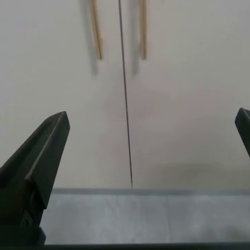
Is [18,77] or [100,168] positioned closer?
[18,77]

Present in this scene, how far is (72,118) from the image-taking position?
1.757 ft

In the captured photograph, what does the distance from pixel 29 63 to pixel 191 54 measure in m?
0.312

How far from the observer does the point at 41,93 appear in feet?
1.608

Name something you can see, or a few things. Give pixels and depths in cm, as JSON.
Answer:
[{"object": "double cabinet doors", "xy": [124, 103], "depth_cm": 50.2}]

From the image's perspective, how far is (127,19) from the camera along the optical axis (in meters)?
0.384

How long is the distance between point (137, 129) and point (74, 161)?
8.57 inches

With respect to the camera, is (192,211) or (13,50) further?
(192,211)

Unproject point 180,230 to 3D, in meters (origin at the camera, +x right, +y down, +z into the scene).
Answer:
(0.184, 0.348, 0.723)

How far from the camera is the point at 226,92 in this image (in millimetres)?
472

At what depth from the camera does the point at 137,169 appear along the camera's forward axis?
25.82 inches

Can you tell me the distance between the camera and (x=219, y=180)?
2.239ft

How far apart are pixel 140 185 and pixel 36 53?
485mm

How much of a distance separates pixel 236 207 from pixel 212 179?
7.60 inches

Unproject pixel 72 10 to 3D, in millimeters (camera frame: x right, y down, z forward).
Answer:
(-87, -190, 378)

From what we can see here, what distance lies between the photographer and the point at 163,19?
1.250 ft

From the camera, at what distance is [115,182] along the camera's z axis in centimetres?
70.5

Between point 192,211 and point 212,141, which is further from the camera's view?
point 192,211
